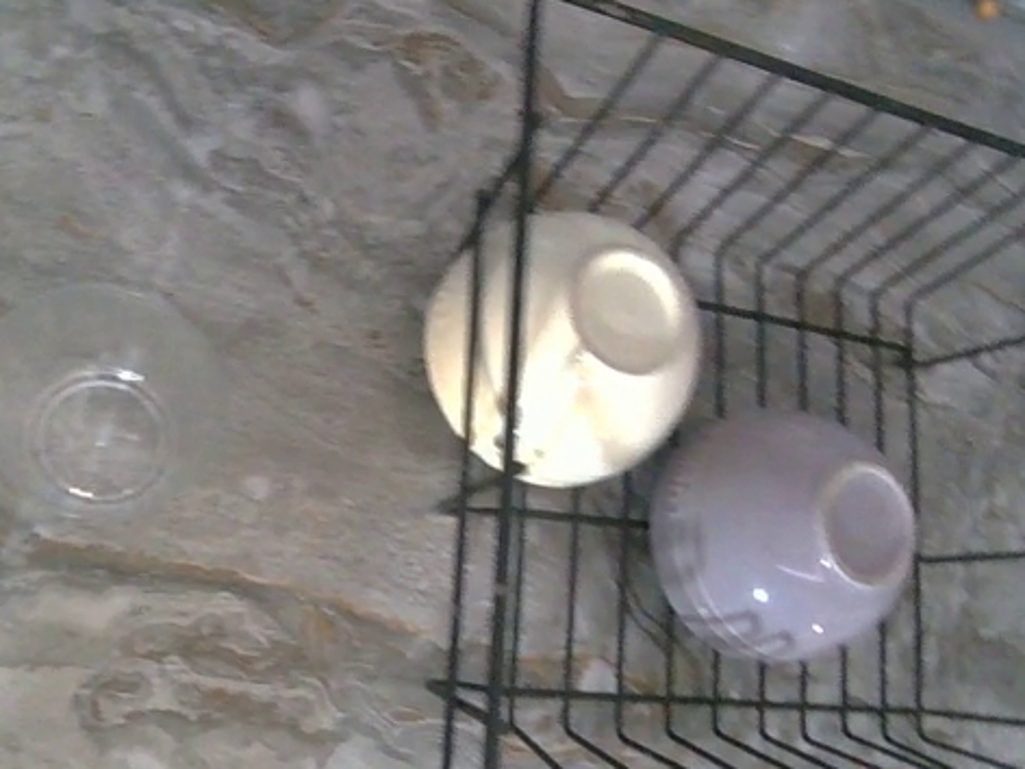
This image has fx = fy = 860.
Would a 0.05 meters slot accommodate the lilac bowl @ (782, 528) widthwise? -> No.
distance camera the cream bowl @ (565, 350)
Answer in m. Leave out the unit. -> 0.307
